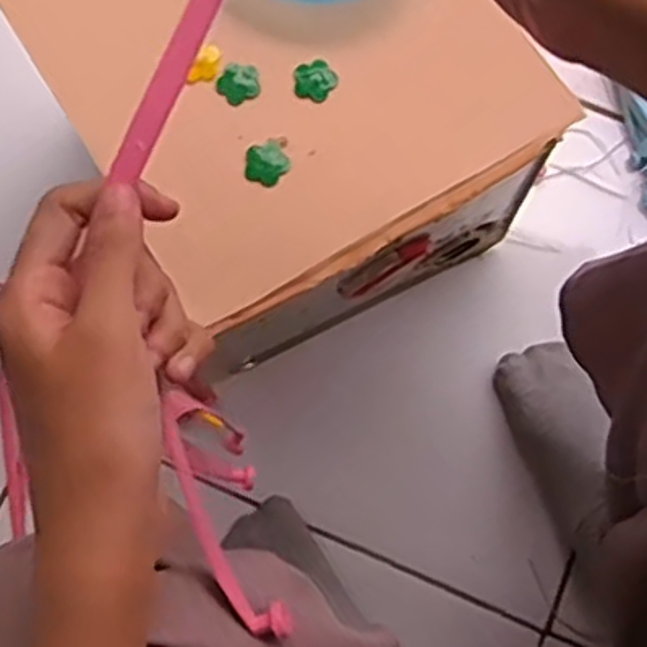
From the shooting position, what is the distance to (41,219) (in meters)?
0.305

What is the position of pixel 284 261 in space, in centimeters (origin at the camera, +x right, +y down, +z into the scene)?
(-2.0, -3.2, 47.8)

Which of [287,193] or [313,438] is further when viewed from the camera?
[313,438]

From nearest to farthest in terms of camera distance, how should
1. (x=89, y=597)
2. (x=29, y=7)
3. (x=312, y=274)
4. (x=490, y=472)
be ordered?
1. (x=89, y=597)
2. (x=312, y=274)
3. (x=29, y=7)
4. (x=490, y=472)

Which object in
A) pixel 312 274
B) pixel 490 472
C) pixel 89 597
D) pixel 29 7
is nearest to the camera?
pixel 89 597

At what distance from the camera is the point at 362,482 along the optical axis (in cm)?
69.7

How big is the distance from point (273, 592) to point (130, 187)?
0.174 m

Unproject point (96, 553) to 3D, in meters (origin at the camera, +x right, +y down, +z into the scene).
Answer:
(-0.064, 0.065, 0.272)

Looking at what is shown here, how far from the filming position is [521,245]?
0.722 meters

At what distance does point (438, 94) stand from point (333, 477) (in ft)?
1.033

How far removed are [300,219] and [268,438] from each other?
10.07 inches

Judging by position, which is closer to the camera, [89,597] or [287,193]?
[89,597]

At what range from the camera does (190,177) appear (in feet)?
1.591

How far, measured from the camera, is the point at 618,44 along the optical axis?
29.4 cm

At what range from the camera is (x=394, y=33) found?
49.5 centimetres

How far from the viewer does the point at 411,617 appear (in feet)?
2.246

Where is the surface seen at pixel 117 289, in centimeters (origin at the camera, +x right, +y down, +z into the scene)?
(-6.3, -1.1, 28.7)

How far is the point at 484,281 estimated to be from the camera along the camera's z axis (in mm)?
722

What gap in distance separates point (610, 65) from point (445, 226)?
30.5cm

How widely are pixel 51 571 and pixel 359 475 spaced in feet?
1.419

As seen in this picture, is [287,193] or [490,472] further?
[490,472]

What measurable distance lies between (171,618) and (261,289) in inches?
7.21

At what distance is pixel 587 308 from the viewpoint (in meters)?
0.544
